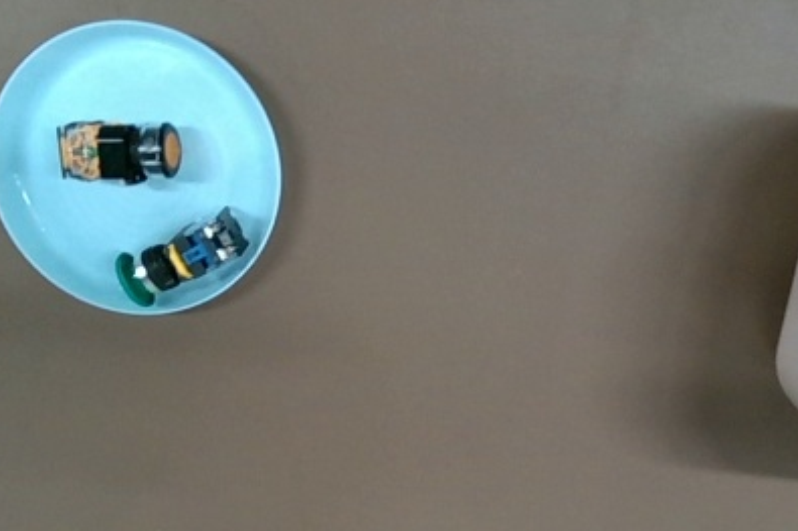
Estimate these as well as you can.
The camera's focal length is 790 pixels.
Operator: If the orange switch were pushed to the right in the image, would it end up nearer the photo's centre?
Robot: yes
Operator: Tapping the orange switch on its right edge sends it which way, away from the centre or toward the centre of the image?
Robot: away from the centre
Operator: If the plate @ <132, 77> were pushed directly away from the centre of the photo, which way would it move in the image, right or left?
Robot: left
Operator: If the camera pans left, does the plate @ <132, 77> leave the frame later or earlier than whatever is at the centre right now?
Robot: later
